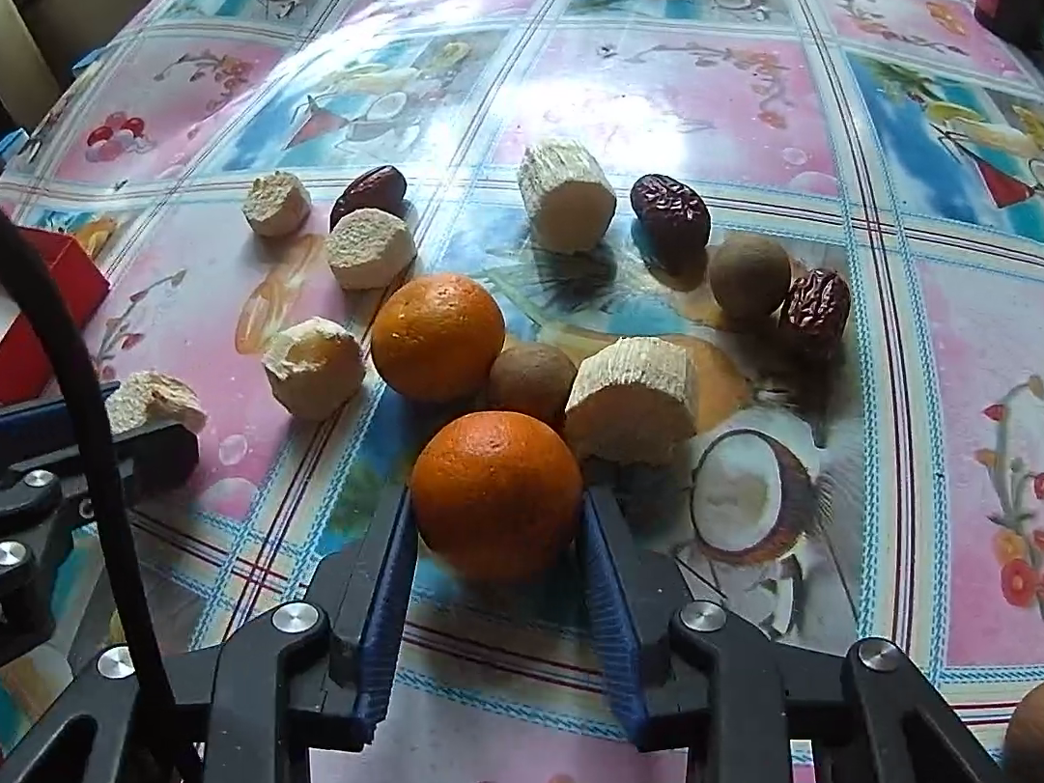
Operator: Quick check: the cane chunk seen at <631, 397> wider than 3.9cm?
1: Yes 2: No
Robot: 2
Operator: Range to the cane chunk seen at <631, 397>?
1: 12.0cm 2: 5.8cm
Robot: 1
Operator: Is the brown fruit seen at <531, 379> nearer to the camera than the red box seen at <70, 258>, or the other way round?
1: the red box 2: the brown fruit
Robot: 2
